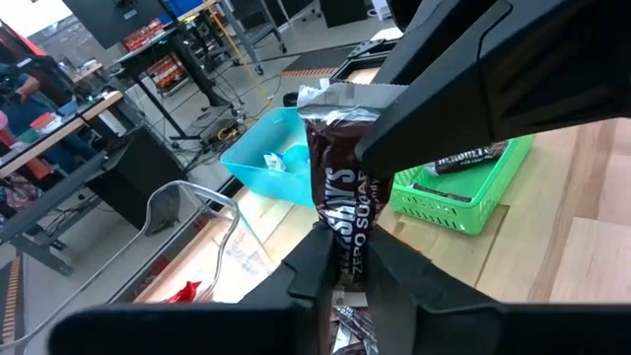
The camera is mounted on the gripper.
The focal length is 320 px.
1. Give the distance from the end effector fingertips to the dark brown bar near (343, 201). Roughly is fine.
Roughly 2 centimeters.
